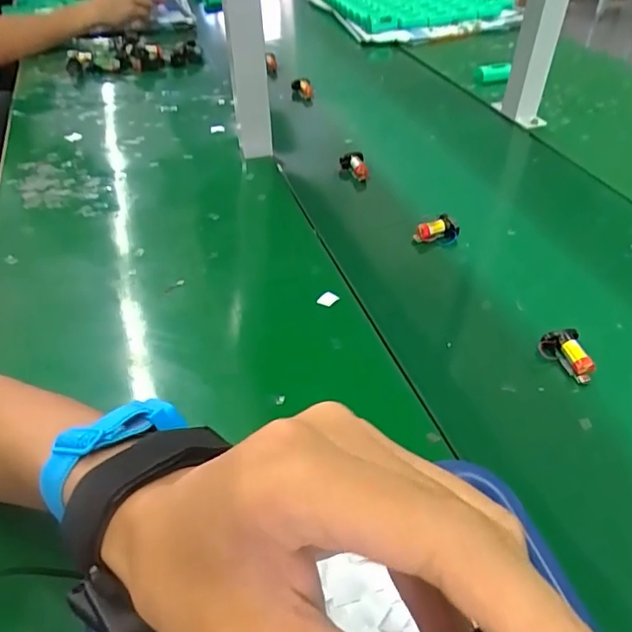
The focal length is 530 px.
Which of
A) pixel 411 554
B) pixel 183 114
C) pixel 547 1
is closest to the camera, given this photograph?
pixel 411 554

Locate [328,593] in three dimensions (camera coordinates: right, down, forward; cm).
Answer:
(0.7, 15.8, 29.7)

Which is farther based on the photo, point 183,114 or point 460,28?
point 460,28

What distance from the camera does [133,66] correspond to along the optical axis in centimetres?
99.6

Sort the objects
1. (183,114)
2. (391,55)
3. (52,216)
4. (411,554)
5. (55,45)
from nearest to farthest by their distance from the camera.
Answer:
1. (411,554)
2. (52,216)
3. (183,114)
4. (55,45)
5. (391,55)

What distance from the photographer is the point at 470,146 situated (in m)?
0.906

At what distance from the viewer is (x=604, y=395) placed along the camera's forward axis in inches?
17.10

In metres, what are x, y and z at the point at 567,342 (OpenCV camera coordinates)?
(0.220, 0.023, 0.454)

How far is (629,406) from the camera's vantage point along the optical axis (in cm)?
42.3

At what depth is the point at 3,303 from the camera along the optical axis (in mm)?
504

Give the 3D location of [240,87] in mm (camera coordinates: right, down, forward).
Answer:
(-115, -351, 816)

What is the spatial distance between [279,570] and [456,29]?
51.96 inches

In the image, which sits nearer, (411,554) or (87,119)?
(411,554)

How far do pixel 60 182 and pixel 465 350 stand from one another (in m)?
0.758

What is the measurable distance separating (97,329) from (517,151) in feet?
2.292

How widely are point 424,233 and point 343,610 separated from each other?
410 millimetres

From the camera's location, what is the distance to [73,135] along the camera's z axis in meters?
0.765

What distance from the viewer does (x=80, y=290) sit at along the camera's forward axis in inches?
19.85

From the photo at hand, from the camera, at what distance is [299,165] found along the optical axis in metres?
0.839

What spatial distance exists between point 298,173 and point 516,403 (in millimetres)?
532

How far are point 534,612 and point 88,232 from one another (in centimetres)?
58.8

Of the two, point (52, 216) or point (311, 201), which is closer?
point (52, 216)

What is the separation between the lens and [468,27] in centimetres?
119.5
